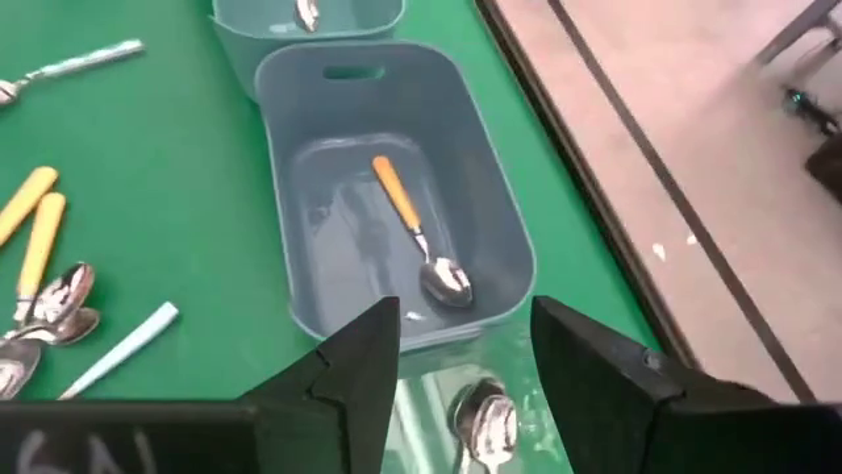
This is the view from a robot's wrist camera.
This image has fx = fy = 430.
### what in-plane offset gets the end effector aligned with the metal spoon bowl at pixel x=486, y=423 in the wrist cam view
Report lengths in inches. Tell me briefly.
1.6 inches right and 8.2 inches down in the tool frame.

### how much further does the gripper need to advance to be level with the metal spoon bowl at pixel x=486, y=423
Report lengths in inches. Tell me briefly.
7.0 inches in the pointing direction.

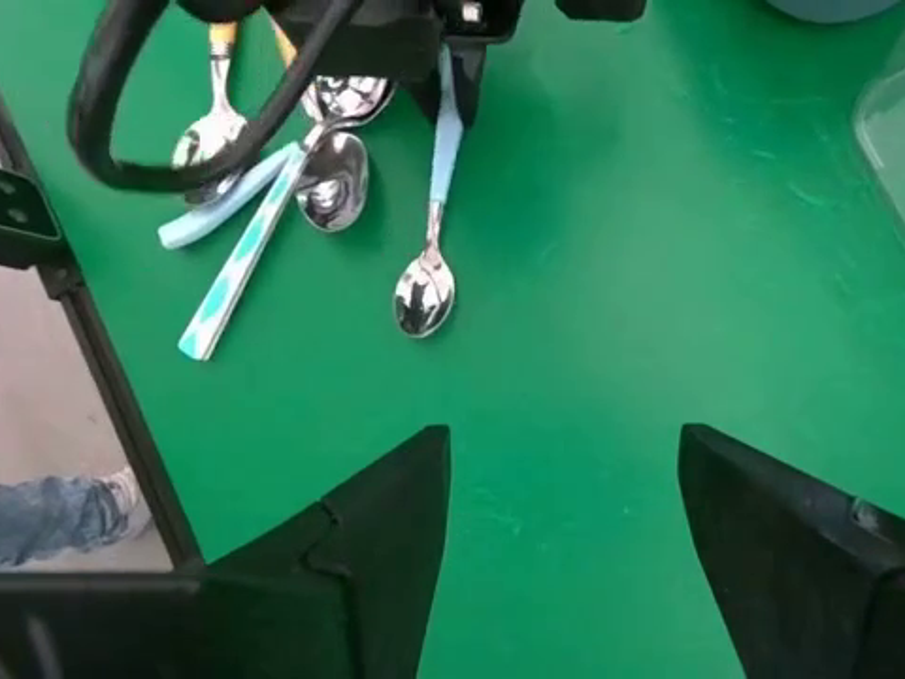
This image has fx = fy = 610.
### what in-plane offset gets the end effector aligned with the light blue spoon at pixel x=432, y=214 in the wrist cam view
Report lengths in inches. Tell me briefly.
1.8 inches left and 0.3 inches up in the tool frame.

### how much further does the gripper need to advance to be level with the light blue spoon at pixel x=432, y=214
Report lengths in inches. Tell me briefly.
8.4 inches in the pointing direction.

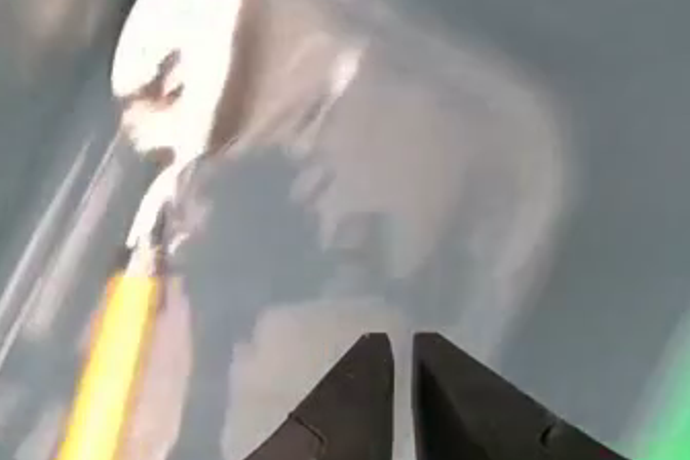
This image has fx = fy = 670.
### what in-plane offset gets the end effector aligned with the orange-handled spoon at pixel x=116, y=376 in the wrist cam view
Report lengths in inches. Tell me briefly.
3.1 inches left and 1.9 inches down in the tool frame.

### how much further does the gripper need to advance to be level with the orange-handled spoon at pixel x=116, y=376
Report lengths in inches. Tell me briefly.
3.2 inches in the pointing direction.

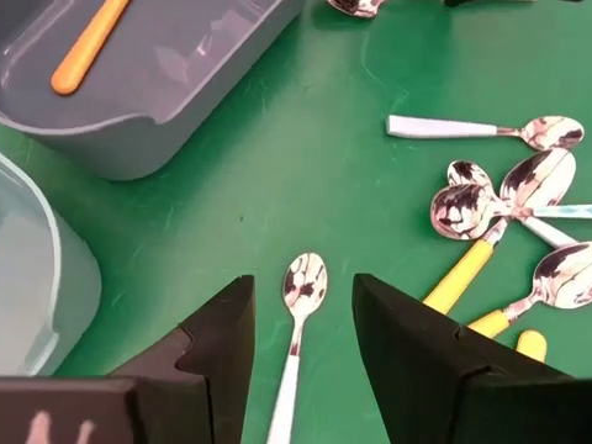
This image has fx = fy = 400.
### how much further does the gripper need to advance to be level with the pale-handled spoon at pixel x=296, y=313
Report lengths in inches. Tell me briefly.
5.5 inches in the pointing direction.

